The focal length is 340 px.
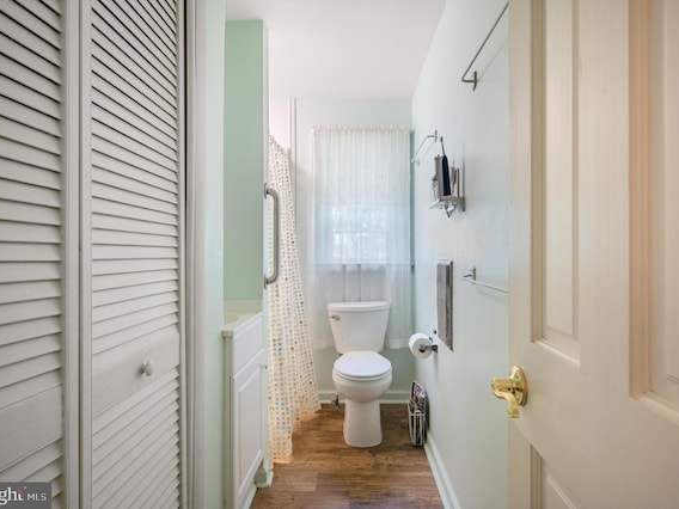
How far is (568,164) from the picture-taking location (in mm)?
475

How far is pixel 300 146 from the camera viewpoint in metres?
2.92

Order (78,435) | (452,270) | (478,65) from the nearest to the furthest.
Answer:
(78,435), (478,65), (452,270)

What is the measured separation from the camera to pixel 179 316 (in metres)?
1.04

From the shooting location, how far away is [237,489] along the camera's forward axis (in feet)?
4.71

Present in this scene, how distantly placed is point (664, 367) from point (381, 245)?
2503mm

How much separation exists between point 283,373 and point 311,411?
2.09ft

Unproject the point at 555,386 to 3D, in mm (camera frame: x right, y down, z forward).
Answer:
(330, 202, 502)

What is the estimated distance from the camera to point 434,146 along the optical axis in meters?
2.00

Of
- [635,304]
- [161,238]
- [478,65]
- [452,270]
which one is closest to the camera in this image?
[635,304]

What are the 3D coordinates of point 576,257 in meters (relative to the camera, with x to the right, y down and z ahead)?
(0.33, 0.00, 0.46)

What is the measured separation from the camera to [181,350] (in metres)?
1.03

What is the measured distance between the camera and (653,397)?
0.33m

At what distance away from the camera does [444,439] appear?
70.3 inches

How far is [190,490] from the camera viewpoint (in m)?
1.07

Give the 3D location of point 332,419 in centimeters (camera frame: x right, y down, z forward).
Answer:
(-5, 128, 260)

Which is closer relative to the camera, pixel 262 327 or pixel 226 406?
pixel 226 406

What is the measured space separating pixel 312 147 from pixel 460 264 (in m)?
1.81

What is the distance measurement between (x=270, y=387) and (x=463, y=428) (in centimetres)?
121

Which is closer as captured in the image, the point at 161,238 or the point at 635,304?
the point at 635,304

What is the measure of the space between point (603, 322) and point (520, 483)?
0.41 m

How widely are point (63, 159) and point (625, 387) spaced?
34.9 inches

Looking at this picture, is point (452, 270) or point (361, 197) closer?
point (452, 270)
